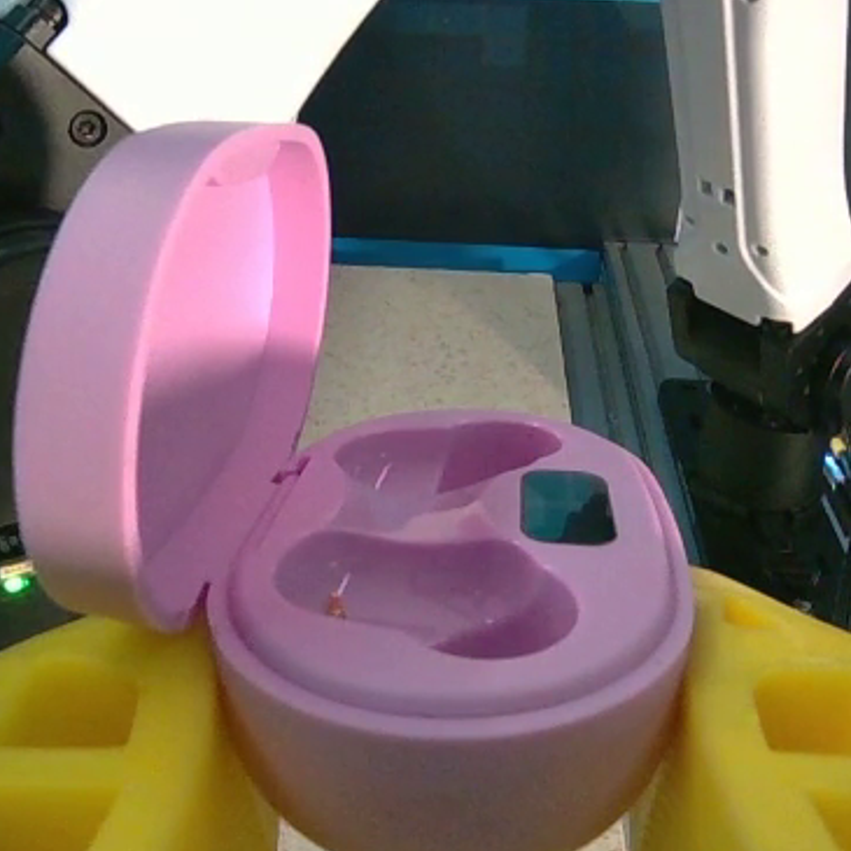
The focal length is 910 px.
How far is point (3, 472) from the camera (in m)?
0.158
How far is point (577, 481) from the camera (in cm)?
8.5
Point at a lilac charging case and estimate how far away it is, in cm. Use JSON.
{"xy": [453, 681], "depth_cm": 5.7}
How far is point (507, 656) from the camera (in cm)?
6.4
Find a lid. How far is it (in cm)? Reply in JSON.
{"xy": [173, 332], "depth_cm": 7.4}
